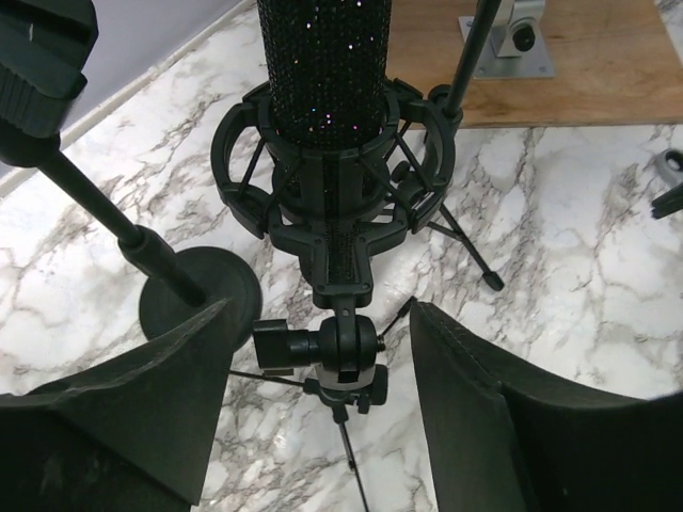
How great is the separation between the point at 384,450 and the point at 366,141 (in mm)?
284

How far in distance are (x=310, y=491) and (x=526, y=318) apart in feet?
0.812

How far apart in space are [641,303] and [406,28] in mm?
406

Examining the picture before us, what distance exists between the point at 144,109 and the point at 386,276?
33.1cm

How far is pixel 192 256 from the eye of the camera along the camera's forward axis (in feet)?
1.274

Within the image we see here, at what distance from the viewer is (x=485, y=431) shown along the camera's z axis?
0.076 meters

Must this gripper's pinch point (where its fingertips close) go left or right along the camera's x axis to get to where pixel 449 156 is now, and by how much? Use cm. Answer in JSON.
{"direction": "right", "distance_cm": 4.9}

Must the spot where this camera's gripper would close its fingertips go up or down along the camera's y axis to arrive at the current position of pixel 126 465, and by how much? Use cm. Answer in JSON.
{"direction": "down", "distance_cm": 1.7}

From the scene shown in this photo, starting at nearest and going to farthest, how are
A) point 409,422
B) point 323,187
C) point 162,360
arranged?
1. point 162,360
2. point 323,187
3. point 409,422

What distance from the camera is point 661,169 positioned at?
460 mm

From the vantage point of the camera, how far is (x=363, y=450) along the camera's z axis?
348 mm

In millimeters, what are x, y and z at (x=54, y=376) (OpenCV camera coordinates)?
(-252, 100, 359)

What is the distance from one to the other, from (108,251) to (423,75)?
39.1 centimetres

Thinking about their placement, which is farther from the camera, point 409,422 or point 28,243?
point 28,243

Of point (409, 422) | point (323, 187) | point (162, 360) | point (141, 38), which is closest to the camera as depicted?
point (162, 360)

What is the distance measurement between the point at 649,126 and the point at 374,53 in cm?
51.2

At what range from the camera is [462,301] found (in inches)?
15.71

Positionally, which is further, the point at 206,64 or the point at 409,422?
the point at 206,64

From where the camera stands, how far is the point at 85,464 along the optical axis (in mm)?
62

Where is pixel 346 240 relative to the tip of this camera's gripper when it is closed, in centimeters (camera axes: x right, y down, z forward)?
(0.7, -2.7, 1.3)

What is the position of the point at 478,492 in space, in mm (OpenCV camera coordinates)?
(26, 45, 80)

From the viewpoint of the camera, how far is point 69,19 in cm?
12.0

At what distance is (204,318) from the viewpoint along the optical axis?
0.123 meters

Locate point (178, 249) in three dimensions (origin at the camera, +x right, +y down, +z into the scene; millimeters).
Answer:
(-162, -12, 406)

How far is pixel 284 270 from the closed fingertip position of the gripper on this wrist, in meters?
0.259

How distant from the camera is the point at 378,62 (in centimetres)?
13.2

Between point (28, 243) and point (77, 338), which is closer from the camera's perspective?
point (77, 338)
